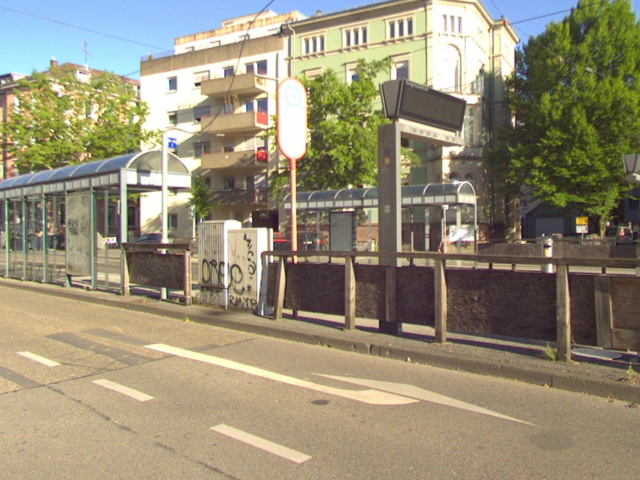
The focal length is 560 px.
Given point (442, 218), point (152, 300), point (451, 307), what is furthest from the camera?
point (442, 218)

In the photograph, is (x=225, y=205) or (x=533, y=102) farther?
(x=225, y=205)

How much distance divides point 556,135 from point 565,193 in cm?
331

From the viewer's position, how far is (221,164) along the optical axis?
41.9 meters

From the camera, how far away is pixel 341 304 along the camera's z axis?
754 cm

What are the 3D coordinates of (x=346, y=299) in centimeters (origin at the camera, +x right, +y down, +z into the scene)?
(37, 75, 739)

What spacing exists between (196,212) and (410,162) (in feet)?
49.3

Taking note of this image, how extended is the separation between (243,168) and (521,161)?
2065cm

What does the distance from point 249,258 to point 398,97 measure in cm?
346

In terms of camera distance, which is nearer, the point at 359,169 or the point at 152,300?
the point at 152,300

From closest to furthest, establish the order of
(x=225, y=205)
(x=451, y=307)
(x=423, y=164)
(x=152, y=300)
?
(x=451, y=307), (x=152, y=300), (x=423, y=164), (x=225, y=205)

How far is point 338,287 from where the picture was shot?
7600 mm

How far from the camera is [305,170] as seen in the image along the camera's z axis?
131 feet

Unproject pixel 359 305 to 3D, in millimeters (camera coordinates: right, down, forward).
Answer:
(535, 832, 7334)

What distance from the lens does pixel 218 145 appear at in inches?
1733

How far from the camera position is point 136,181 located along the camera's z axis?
11922 mm

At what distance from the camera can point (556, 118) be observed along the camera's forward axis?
92.0ft

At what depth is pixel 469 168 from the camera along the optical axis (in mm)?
34123

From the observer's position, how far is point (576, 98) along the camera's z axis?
99.5ft

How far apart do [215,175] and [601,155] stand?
91.5 feet

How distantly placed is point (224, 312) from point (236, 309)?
269 mm

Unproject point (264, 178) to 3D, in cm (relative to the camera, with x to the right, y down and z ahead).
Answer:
(-409, -452, 4190)

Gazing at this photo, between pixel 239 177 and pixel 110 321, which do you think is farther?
pixel 239 177
